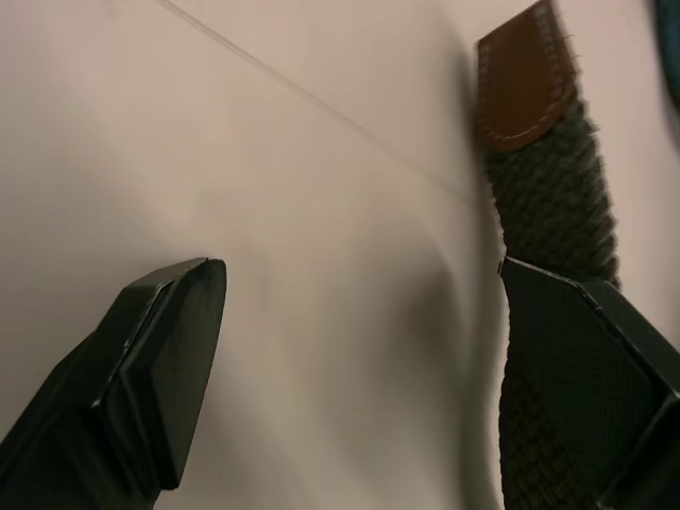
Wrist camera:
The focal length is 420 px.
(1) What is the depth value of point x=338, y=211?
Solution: 4.4 inches
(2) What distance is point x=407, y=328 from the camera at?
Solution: 4.7 inches
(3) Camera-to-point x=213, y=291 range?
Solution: 3.4 inches
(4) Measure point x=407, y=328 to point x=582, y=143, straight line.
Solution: 2.6 inches
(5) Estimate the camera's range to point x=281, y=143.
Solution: 4.2 inches
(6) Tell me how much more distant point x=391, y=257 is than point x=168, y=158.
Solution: 1.1 inches
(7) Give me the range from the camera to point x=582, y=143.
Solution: 4.0 inches
